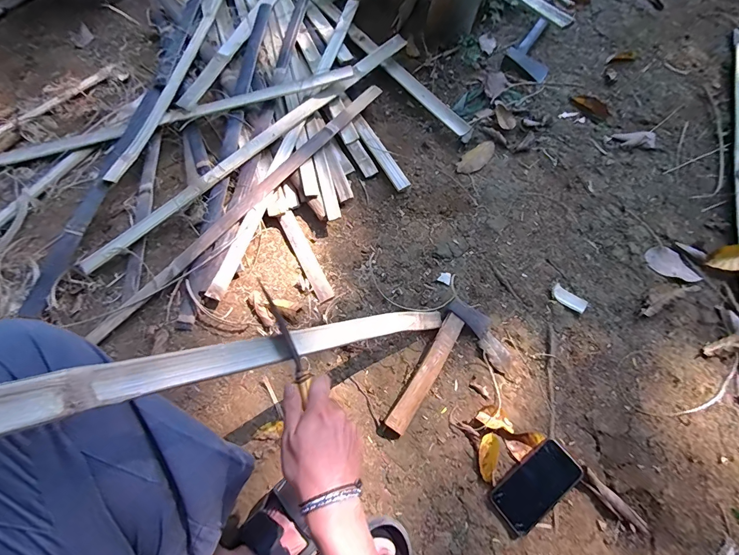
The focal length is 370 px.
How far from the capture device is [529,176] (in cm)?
86.1

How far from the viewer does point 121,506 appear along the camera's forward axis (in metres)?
0.413

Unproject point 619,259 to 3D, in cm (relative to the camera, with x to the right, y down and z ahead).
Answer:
(53.5, -3.8, 78.2)

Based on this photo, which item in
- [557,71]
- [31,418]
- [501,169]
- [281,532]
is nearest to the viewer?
[31,418]

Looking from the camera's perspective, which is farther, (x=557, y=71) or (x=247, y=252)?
(x=557, y=71)

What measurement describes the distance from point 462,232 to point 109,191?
77.8cm

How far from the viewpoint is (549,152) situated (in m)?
0.891

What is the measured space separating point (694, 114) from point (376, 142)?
2.764ft

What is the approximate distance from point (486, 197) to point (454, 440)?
20.41 inches

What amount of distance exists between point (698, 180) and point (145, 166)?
1310 millimetres

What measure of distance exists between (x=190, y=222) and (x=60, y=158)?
38.4 cm

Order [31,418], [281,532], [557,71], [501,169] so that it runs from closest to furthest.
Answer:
[31,418] < [281,532] < [501,169] < [557,71]

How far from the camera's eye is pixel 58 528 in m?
0.349

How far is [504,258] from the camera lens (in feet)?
2.544

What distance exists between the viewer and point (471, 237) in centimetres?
79.1

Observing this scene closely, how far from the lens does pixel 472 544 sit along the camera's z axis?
1.883 feet

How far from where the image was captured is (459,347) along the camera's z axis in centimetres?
69.9

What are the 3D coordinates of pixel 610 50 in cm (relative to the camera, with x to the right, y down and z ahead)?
(68.0, -64.2, 102.9)

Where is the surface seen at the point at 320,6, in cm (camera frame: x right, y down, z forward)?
(-13.9, -76.8, 104.3)

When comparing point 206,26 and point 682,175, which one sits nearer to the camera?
point 682,175

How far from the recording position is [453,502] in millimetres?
596

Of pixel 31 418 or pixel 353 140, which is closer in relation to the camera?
pixel 31 418

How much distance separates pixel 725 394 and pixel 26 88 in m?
1.745
